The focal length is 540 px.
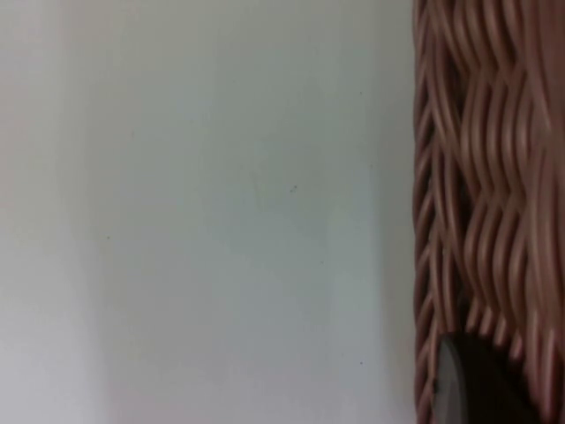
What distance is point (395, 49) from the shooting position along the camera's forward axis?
10.07 inches

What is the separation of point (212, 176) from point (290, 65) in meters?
0.060

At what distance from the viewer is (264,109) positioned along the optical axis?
235 mm

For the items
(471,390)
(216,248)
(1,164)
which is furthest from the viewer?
(216,248)

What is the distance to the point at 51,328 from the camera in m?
0.213

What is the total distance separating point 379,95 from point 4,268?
0.175m

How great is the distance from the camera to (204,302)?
9.21 inches

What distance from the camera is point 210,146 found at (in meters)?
0.228

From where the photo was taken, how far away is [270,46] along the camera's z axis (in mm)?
234

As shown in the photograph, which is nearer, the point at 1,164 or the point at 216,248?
the point at 1,164

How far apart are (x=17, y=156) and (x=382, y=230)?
16.1cm

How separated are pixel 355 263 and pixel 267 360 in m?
0.061

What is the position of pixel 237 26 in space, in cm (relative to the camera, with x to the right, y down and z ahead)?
(-2.0, -8.2, 22.8)

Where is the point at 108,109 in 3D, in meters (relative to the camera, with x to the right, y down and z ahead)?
(-0.069, -0.044, 0.212)

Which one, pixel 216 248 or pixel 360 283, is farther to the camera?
pixel 360 283

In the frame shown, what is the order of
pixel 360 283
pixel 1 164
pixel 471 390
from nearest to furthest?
1. pixel 471 390
2. pixel 1 164
3. pixel 360 283

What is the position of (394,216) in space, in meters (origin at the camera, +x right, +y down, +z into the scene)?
(0.053, -0.002, 0.265)

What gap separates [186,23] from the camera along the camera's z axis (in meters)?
0.220

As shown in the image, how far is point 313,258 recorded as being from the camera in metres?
0.251

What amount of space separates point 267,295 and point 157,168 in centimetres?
7.4

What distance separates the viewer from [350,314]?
0.261 meters

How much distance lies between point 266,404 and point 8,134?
156 mm

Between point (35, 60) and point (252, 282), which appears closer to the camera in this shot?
point (35, 60)
